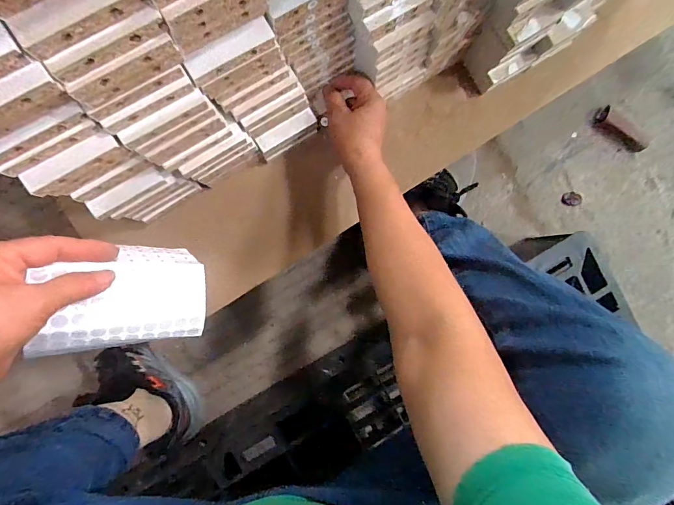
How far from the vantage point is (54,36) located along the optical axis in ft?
0.70

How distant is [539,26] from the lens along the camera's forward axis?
43.8 cm

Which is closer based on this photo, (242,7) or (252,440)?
(242,7)

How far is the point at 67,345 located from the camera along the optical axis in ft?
0.91

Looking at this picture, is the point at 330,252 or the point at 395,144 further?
the point at 330,252

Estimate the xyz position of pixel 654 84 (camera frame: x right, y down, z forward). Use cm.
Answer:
(62.2, -32.9, 73.5)

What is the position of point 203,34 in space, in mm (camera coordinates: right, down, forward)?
(-96, -157, 270)

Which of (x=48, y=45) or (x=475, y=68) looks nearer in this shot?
(x=48, y=45)

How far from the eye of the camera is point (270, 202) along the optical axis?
489 millimetres

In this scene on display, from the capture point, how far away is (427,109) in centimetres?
52.7

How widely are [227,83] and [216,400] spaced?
1.592ft

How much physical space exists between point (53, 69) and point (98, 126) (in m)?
0.07

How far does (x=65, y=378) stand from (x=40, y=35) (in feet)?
1.92

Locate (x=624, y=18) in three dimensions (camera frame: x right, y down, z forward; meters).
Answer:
(0.425, -0.346, 0.555)

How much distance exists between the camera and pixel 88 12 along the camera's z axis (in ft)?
0.71

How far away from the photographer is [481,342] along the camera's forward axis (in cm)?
29.2

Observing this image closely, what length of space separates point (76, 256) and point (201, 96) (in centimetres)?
15.9

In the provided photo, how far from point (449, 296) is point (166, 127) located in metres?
0.28

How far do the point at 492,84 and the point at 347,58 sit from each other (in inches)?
8.14

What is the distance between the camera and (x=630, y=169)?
2.435 feet

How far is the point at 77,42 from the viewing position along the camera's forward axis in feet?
0.73

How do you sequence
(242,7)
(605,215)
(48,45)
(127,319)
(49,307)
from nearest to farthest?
(48,45), (49,307), (242,7), (127,319), (605,215)

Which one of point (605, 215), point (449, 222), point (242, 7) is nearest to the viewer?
point (242, 7)
